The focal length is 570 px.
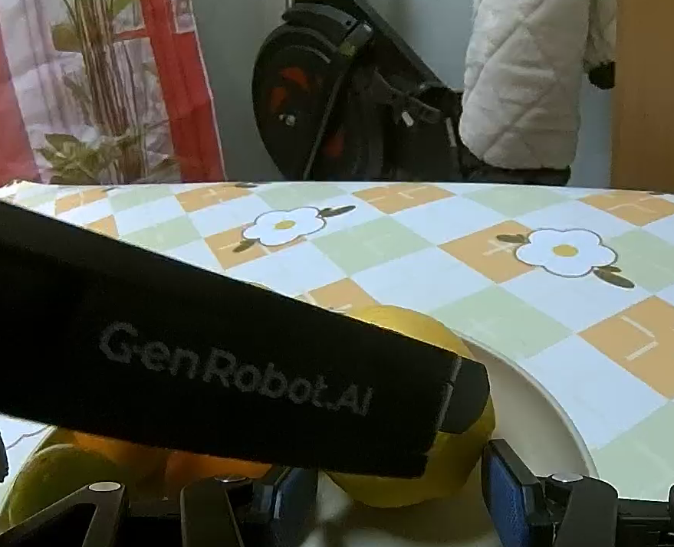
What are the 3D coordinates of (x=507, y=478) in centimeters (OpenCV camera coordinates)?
(3.4, 4.1, 10.6)

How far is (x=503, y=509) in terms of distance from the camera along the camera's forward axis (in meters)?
0.105

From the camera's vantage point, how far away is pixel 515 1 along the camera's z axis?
0.606m

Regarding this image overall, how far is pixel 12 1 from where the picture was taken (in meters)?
0.805

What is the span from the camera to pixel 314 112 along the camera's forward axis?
1259 mm

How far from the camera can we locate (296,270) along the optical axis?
0.324 metres

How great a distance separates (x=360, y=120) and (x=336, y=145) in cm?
10.8

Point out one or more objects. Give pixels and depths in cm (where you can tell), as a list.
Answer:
- plate [549,418]: 16.2 cm
- oranges [135,456]
- lemon [403,483]

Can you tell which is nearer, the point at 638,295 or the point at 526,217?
the point at 638,295

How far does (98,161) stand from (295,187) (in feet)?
2.443

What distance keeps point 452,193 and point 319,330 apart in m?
0.333

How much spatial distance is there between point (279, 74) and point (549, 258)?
113.9cm

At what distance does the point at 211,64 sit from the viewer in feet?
4.734

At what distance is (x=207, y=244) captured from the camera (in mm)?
373

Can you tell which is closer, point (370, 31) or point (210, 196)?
point (210, 196)

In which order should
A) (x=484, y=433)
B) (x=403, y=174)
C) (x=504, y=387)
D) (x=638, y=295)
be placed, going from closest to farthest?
(x=484, y=433) → (x=504, y=387) → (x=638, y=295) → (x=403, y=174)

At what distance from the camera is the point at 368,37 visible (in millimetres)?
1080

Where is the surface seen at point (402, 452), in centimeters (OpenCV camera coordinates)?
(0.9, 2.5, 7.7)
